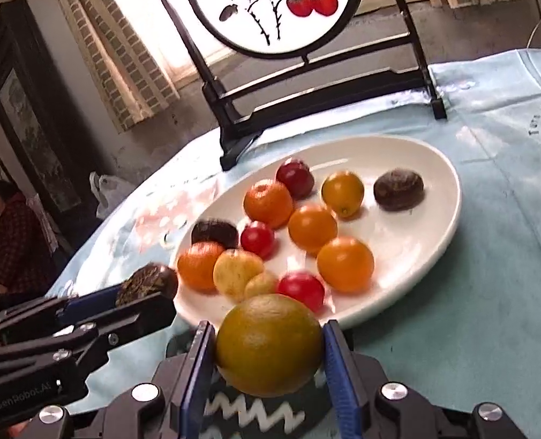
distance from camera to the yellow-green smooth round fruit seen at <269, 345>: 105 mm.
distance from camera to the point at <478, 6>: 718 mm.
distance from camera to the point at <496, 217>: 204 mm.
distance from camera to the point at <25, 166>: 1586 mm.
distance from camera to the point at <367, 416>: 68 mm.
